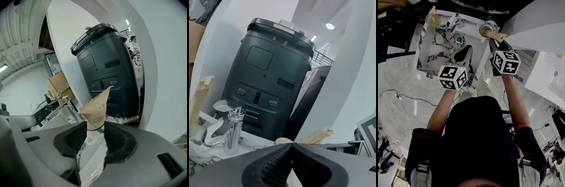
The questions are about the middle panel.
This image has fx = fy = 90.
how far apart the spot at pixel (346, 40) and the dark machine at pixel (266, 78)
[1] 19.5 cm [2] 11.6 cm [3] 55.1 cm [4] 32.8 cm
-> 3
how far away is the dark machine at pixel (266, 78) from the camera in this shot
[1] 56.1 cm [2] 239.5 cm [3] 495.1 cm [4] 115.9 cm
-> 1
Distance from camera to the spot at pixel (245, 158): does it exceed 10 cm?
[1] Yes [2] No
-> 2
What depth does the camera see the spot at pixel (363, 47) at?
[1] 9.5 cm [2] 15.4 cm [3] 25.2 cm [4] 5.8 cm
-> 3
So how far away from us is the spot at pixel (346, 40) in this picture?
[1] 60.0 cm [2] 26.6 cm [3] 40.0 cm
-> 3
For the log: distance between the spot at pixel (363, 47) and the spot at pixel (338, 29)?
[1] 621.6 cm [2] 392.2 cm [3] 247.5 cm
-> 1
